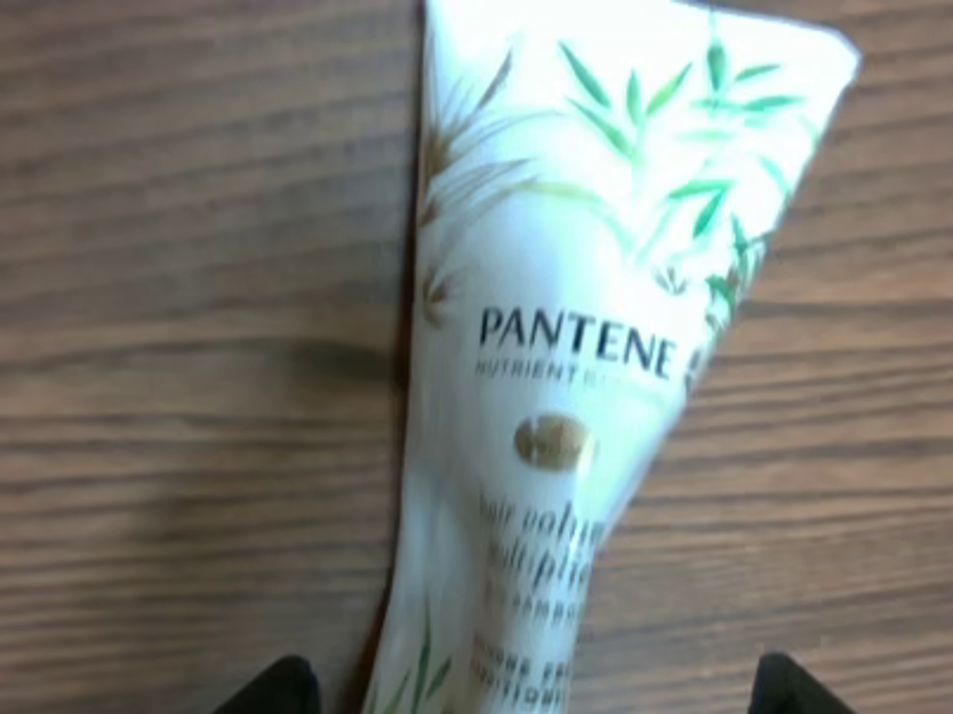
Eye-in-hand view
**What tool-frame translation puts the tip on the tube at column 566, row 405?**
0.8 centimetres right / 2.4 centimetres up / 3.5 centimetres forward

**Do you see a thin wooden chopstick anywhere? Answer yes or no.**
no

